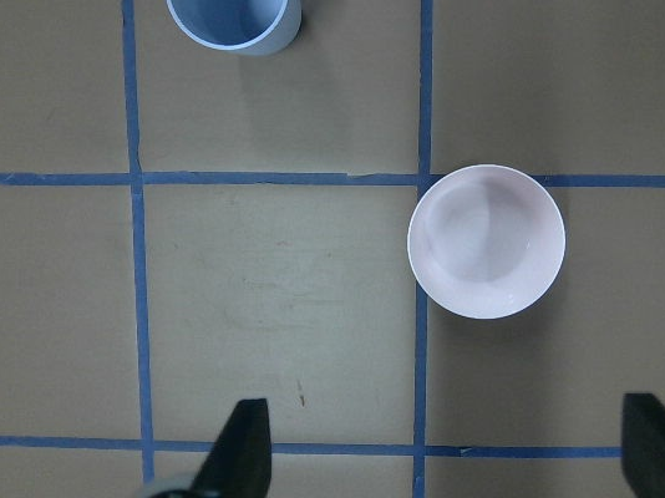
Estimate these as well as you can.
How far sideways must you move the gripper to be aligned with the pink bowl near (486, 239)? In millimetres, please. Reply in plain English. For the fingers to line up with the pink bowl near (486, 239), the hand should shift 62 mm right.
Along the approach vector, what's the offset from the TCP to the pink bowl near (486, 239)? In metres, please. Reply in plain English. The axial distance from the jaws to the pink bowl near (486, 239) is 0.323 m.
